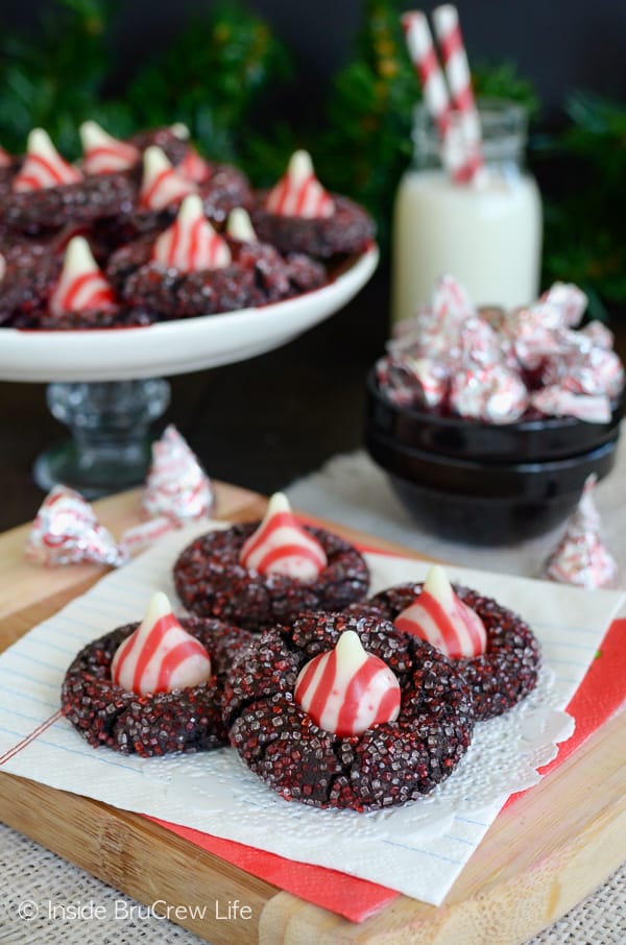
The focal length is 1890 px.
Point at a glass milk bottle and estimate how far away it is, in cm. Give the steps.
Pixel: (468, 219)
Opposite edges: (410, 315), (498, 100)
Size in the image = √((498 - 410)² + (315 - 100)²) = 232 px
Physical size ≈ 9.3 cm
Depth = focal length · physical size / size in the image = 1890 · 9.3 / 232 = 75.8 cm
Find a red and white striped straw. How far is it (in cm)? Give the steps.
Pixel: (438, 88)
Opposite edges: (419, 10), (470, 179)
Size in the image = √((470 - 419)² + (179 - 10)²) = 177 px
Physical size ≈ 6.8 cm
Depth = focal length · physical size / size in the image = 1890 · 6.8 / 177 = 72.6 cm
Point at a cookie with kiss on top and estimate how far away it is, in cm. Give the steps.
Pixel: (346, 712)
Opposite edges: (225, 694), (472, 731)
Size in the image = √((472 - 225)² + (731 - 694)²) = 250 px
Physical size ≈ 6.0 cm
Depth = focal length · physical size / size in the image = 1890 · 6.0 / 250 = 45.4 cm
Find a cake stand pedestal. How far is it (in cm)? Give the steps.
Pixel: (102, 435)
Opposite edges: (47, 490), (153, 379)
Size in the image = √((153 - 47)² + (490 - 379)²) = 153 px
Physical size ≈ 5.4 cm
Depth = focal length · physical size / size in the image = 1890 · 5.4 / 153 = 66.7 cm
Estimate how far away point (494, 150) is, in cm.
75.2
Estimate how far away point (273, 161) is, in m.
0.82
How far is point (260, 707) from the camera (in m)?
0.46
